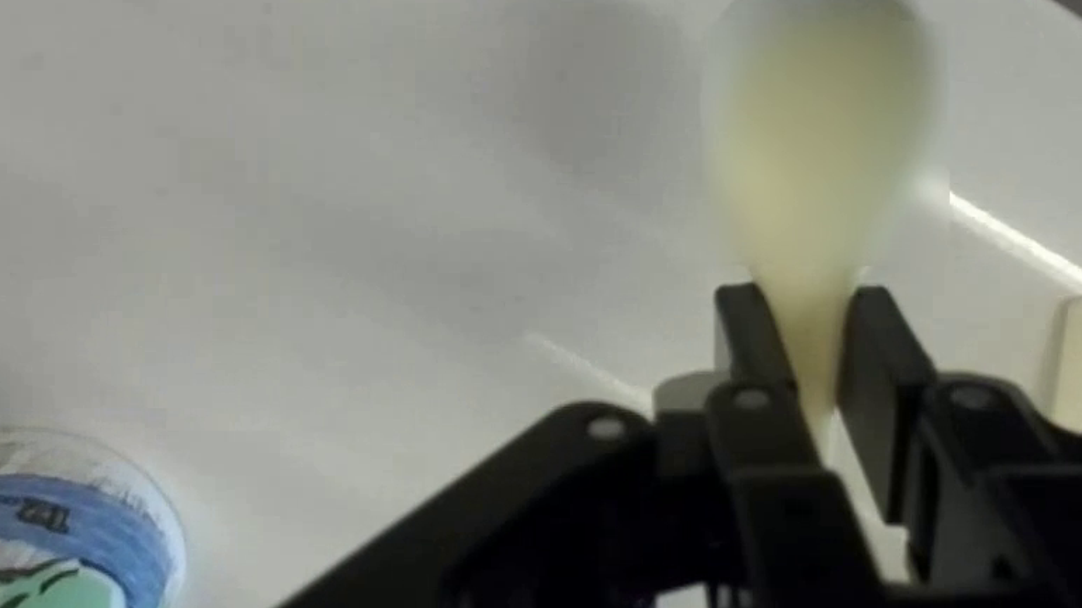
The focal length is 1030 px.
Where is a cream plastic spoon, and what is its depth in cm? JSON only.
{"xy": [820, 89], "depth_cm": 18.0}
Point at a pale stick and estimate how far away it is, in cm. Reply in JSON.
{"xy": [1079, 361], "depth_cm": 21.6}
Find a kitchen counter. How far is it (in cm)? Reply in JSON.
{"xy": [138, 64], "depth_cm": 20.2}
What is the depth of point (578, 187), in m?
0.209
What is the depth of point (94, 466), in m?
0.225
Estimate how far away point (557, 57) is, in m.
0.199
